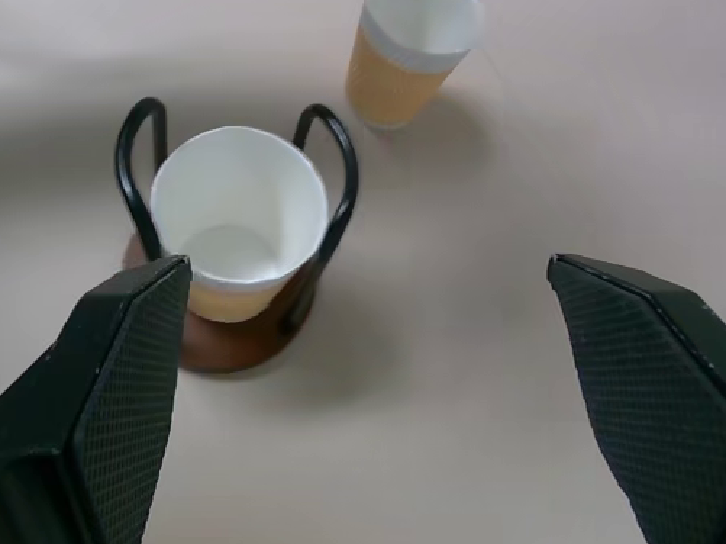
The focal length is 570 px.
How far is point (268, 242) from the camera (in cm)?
31.8
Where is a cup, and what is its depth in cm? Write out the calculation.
Pixel: (422, 22)
Edge pixels: (357, 35), (459, 61)
Apparent size = √((459 - 357)² + (61 - 35)²) = 105 px
True size ≈ 6.1 cm
Depth = focal length · true size / apparent size = 570 · 6.1 / 105 = 33.1 cm
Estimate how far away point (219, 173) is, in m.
0.270
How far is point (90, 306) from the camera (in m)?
0.075
